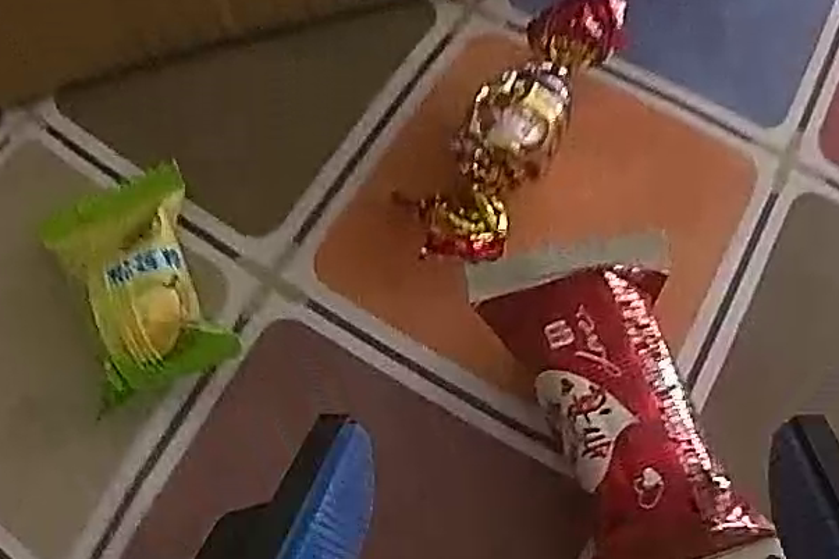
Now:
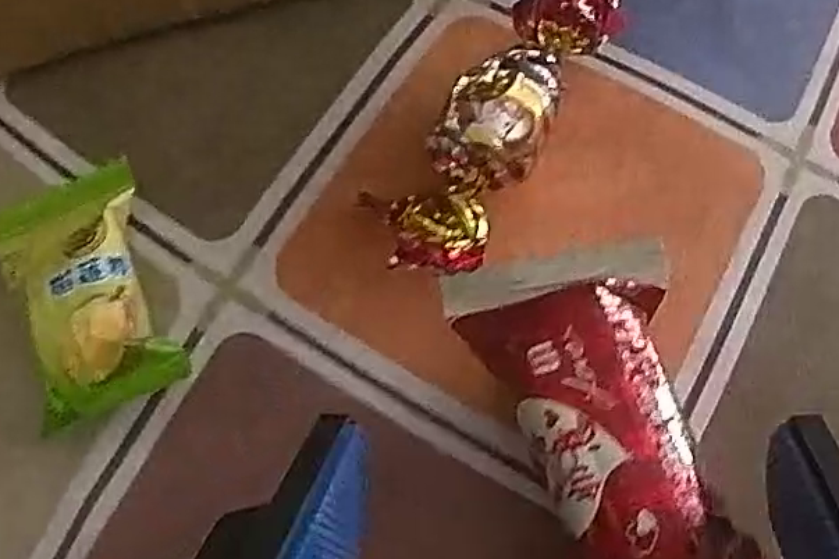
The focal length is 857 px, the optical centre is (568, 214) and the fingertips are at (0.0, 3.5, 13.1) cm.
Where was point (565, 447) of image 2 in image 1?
[579, 411]
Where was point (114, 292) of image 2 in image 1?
[169, 281]
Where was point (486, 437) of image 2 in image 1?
[505, 409]
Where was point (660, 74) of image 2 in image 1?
[660, 84]
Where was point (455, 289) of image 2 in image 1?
[478, 277]
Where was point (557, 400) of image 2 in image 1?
[571, 371]
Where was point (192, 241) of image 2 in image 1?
[237, 237]
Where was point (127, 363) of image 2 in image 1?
[181, 345]
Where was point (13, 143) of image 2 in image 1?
[65, 151]
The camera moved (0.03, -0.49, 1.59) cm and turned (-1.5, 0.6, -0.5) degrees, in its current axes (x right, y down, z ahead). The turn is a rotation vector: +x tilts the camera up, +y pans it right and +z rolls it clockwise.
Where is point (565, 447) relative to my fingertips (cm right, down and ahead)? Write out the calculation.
Same point in image 1: (579, 411)
Lens distortion: small
With the camera's turn undone = (579, 411) rotated by (1.5, -0.6, 0.5) degrees = (568, 388)
Parallax in y = 388 - 447 = -59 px
Pixels from centre = 388 - 214 = 174 px
Depth = (focal length * move down - pixels from centre * move ahead) / parallax = (857 * (-0.49) - 174 * 1.59) / (-59) = (-419.93 - 276.66) / (-59) = -696.59 / (-59) = 11.8 cm
Right of the camera = (x - centre x) * depth / focal length = (565 - 568) * 11.8 / 857 = 0.0 cm
Down from the camera = (y - centre y) * depth / focal length = (447 - 214) * 11.8 / 857 = 3.2 cm
Offset = (right, down, depth) - fingertips = (0.0, 3.2, 11.8) - (0.0, 3.5, 13.1) = (0.0, -0.3, -1.3) cm
Would closing now pinch that exact spot? yes
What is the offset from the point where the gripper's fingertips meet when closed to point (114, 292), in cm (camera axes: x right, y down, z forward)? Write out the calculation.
Same point in image 1: (169, 281)
Lens distortion: too large to triangulate
Depth ≈ 12.0 cm
Right of the camera ≈ -7.1 cm
Down from the camera ≈ 1.2 cm
Offset = (right, down, depth) - fingertips = (-7.1, 1.2, 12.0) - (0.0, 3.5, 13.1) = (-7.1, -2.3, -1.1) cm
Would closing now pinch that exact spot? no
